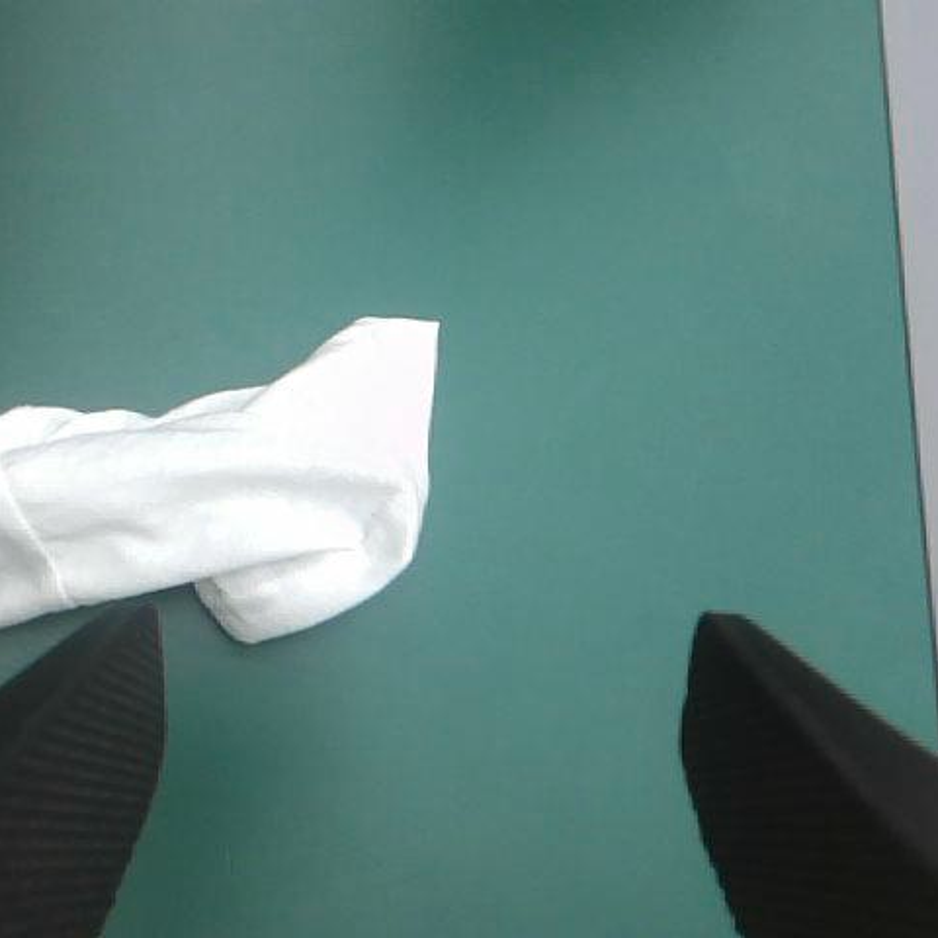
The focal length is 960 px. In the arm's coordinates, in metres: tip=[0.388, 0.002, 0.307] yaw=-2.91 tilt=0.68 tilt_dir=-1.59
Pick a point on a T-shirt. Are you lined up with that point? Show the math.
T-shirt: pixel (184, 507)
Where the gripper would land, going straight down: (285, 697)
Offset right in the image ≈ -0.039 m
Offset up in the image ≈ 0.058 m
Image right, in the arm's axes = (cos(yaw), sin(yaw)) = (cos(-2.91), sin(-2.91)) = (-0.973, -0.230)
Image up, in the arm's axes = (-sin(yaw), cos(yaw)) = (0.230, -0.973)
Move = offset right × image right + offset up × image up = -0.039 × (-0.973, -0.230) + 0.058 × (0.230, -0.973) = (0.051, -0.047) m
Goal = tip + move = (0.388, 0.002) + (0.051, -0.047) = (0.439, -0.045) m
Distance to move = √(0.051² + (-0.047)²) = 0.069 m
Lined up (within 0.02 m)? 0.069 ≥ 0.02, so no
